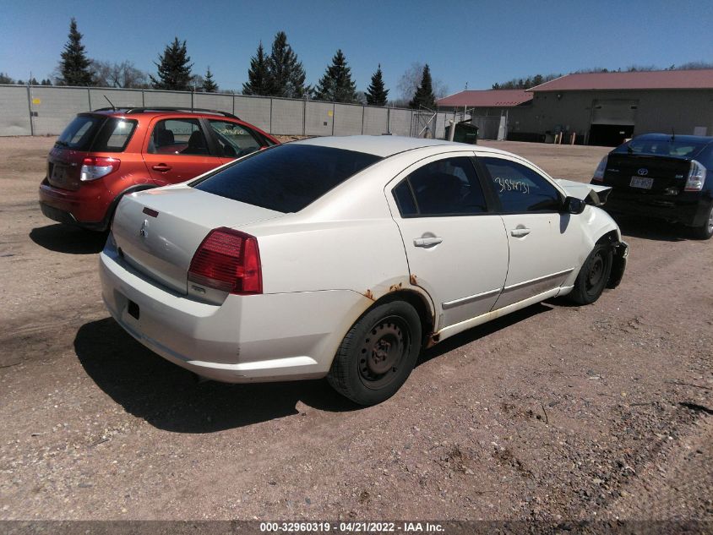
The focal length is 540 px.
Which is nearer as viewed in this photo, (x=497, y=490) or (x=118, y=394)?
(x=497, y=490)

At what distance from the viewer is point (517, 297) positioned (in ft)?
14.3

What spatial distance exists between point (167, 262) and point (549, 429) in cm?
244

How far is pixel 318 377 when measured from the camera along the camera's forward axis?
3084 mm

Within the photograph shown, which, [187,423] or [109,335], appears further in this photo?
[109,335]

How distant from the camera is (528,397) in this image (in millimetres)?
3636

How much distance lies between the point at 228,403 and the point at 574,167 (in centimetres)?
2110

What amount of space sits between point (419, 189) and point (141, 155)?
12.9ft

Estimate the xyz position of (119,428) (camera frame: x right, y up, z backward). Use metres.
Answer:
(-1.31, -0.90, -3.01)

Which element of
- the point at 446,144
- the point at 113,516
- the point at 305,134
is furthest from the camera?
the point at 305,134

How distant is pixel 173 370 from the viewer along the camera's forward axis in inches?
145

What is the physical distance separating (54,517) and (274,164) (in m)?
2.42

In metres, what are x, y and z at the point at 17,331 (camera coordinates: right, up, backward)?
(-2.58, -0.49, -4.12)

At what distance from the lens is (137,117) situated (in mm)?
6240

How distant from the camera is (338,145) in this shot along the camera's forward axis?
12.7 feet

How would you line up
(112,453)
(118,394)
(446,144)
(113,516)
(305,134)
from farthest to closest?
(305,134)
(446,144)
(118,394)
(112,453)
(113,516)

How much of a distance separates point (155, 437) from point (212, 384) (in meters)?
0.63

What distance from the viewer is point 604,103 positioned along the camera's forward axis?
50.4 m

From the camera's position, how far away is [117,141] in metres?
6.04

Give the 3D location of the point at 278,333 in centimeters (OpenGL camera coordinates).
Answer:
(-40, -34, -279)

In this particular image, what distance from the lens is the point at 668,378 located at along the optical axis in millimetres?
3988

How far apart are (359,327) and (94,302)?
2.87 m

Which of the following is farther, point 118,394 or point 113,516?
point 118,394
